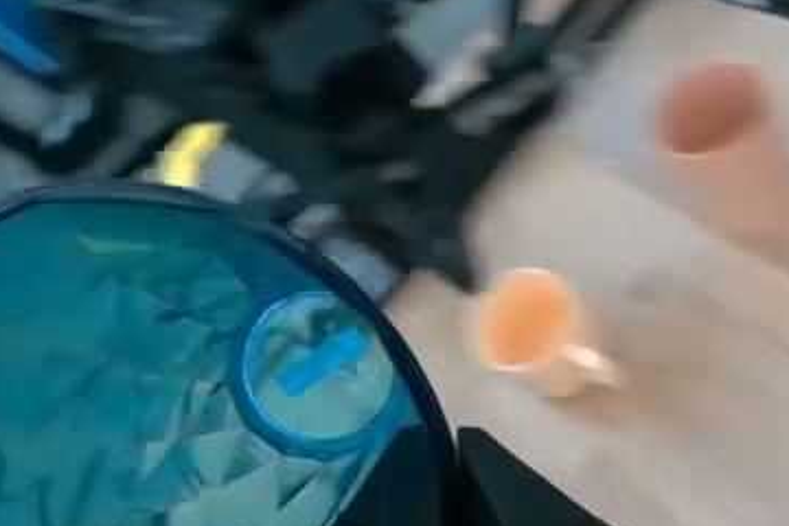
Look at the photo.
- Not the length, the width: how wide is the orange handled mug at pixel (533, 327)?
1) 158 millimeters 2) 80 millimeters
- 2
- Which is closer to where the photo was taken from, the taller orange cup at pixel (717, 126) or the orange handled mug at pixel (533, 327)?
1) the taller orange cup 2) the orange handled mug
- 1
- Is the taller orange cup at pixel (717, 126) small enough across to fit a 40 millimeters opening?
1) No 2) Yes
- 1
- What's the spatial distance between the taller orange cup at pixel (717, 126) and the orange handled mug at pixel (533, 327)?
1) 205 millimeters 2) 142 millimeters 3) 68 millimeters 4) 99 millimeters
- 1
